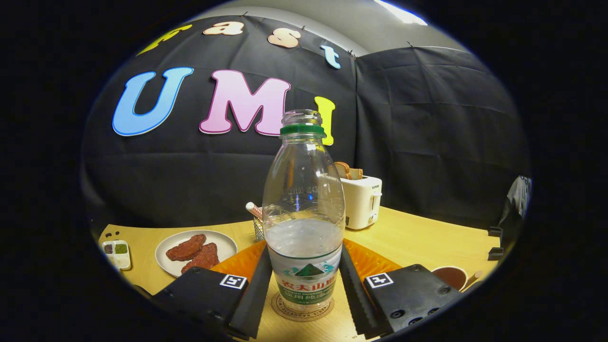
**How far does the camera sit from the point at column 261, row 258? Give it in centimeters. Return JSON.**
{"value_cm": 10.1}

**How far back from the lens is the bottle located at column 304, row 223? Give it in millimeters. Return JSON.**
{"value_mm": 91}

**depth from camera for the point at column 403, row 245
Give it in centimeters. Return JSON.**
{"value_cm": 30.8}

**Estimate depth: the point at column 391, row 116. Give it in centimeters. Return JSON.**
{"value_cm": 84.1}

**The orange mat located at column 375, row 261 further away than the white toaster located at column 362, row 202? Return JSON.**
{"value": false}

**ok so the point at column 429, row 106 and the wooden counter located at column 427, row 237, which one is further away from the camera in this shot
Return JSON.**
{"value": "point at column 429, row 106"}

